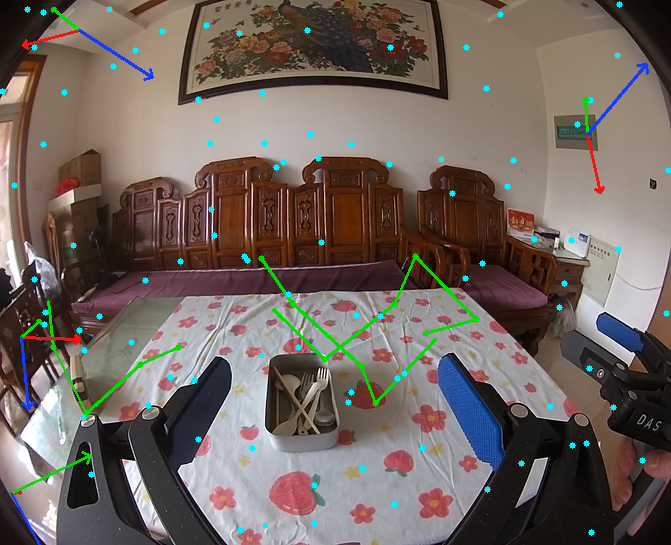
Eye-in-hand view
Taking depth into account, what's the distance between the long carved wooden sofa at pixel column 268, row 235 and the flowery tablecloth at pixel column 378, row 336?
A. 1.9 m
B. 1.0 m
B
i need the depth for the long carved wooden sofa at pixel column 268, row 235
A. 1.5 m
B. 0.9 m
A
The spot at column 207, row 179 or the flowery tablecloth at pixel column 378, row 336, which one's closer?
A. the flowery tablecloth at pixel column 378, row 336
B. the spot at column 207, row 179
A
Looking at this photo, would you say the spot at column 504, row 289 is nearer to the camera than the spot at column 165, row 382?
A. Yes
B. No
B
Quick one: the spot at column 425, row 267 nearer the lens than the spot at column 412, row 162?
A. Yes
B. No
A
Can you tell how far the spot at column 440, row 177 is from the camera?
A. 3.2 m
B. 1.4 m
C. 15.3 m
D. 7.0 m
B
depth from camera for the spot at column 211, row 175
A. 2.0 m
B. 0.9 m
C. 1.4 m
C
